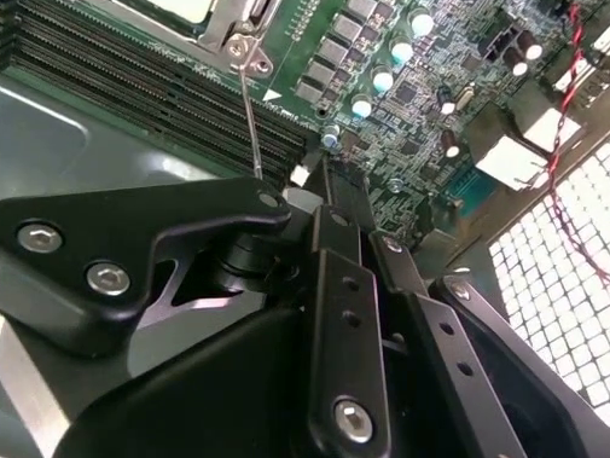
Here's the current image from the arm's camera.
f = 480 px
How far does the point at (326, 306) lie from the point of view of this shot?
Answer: 8.6 cm
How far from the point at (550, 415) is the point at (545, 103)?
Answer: 12.4 cm
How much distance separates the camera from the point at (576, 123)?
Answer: 17.5 cm
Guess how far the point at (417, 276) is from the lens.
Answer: 12.1 cm
